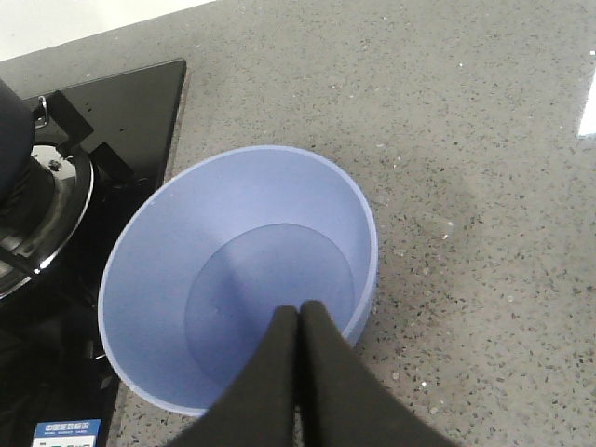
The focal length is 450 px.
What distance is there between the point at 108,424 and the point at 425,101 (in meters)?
0.308

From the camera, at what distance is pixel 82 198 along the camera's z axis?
377 millimetres

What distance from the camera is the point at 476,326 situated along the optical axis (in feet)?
0.824

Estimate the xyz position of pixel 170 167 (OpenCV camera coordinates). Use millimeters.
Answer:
(-112, -40, 391)

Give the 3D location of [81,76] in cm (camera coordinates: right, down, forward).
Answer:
(-24.6, -15.3, 51.3)

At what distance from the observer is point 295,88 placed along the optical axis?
1.326 feet

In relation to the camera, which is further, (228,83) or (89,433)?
(228,83)

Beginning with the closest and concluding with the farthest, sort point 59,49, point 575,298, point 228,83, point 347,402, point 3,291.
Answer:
point 347,402 < point 575,298 < point 3,291 < point 228,83 < point 59,49

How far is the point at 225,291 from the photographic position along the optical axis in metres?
0.289

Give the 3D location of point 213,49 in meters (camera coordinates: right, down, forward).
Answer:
(-0.091, -0.169, 0.473)

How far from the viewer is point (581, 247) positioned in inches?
10.21

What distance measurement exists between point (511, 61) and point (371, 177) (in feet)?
0.474

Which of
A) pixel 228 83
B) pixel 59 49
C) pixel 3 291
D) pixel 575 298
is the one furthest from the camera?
pixel 59 49

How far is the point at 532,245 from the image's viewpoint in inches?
10.53

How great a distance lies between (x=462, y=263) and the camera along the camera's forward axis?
0.273 meters

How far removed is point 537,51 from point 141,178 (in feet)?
1.086

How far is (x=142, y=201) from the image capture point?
372 millimetres

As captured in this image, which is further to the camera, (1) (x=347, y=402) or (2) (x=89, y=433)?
(2) (x=89, y=433)

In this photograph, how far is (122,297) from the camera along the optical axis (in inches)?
9.58

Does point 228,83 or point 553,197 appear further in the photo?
point 228,83

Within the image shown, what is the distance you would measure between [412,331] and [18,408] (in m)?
0.254

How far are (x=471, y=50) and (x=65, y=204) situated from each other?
1.159ft

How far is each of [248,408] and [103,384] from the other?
0.258 meters
